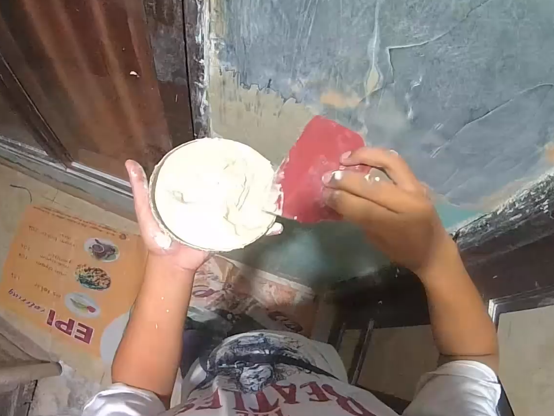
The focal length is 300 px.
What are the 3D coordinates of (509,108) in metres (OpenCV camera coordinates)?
(0.318, -0.144, 0.298)

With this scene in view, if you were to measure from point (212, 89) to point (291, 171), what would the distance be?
264 millimetres

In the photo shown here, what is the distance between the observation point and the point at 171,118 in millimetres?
608

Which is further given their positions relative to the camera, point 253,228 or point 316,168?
point 253,228

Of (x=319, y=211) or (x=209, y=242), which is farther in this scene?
(x=209, y=242)

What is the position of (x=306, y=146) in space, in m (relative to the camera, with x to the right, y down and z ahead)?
(0.032, -0.066, 0.318)

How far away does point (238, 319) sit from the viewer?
1.369 metres

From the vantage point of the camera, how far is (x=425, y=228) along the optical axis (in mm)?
228

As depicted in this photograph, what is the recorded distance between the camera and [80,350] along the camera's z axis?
1.166 meters

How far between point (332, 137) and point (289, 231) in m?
0.642

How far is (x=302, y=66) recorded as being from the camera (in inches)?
15.17

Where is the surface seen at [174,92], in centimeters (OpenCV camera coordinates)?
(-19.2, -22.8, 52.5)

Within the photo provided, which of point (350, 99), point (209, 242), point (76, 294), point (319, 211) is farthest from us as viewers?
point (76, 294)

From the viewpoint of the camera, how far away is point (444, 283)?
281 mm

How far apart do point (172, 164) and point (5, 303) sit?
1723 millimetres

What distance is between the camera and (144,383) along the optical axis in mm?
319

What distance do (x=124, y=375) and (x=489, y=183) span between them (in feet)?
2.178

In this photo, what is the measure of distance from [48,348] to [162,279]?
1.424 meters

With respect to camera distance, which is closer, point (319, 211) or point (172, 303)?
point (319, 211)

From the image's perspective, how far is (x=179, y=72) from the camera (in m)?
0.472

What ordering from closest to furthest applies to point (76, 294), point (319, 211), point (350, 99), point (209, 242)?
point (319, 211) < point (209, 242) < point (350, 99) < point (76, 294)

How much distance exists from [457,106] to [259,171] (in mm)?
289

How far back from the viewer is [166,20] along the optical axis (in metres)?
0.369
